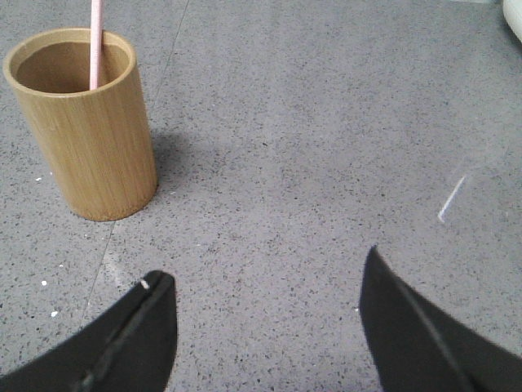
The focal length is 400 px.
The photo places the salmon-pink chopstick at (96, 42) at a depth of 28.6 centimeters.
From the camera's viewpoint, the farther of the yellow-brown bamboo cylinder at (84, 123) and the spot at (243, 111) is the spot at (243, 111).
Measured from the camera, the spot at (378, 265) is 11.2 centimeters away.
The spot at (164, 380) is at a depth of 10.4 centimeters.
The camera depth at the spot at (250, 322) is 29.5 centimeters.
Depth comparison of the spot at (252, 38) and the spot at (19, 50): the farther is the spot at (252, 38).
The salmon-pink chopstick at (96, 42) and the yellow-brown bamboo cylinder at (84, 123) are 6.7 centimeters apart.
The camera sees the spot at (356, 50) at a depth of 54.2 centimeters.
